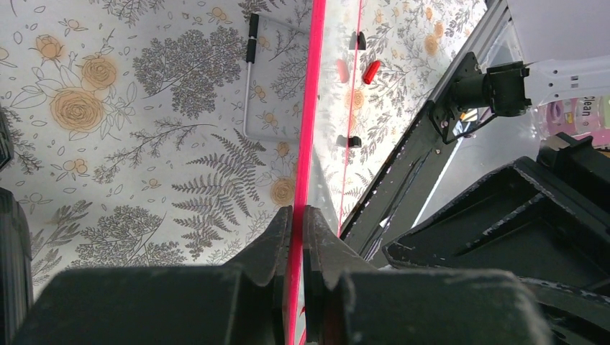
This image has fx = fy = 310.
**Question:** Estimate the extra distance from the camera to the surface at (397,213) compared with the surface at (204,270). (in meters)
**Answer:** 0.512

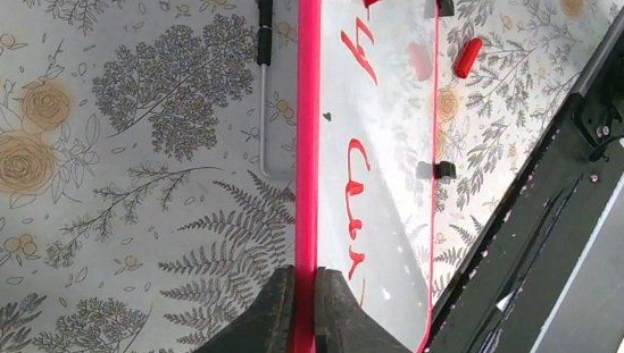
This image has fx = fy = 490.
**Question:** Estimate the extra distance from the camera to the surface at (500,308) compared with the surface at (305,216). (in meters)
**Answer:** 0.345

